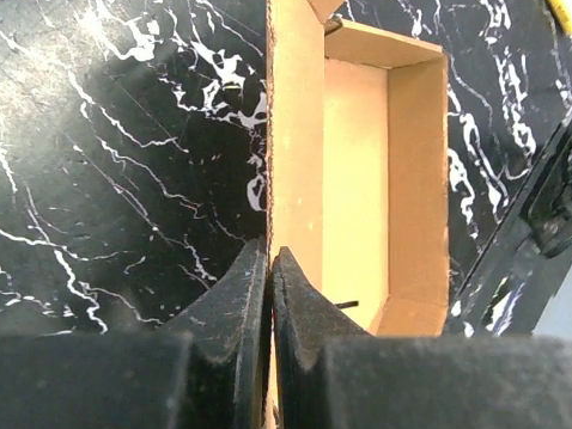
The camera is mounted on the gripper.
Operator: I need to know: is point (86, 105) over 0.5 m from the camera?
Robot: no
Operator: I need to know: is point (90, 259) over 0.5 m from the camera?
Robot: no
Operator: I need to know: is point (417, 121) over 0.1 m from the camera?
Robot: yes
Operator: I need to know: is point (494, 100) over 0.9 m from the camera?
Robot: no
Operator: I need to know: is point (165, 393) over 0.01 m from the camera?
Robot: yes
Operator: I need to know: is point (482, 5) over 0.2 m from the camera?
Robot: yes
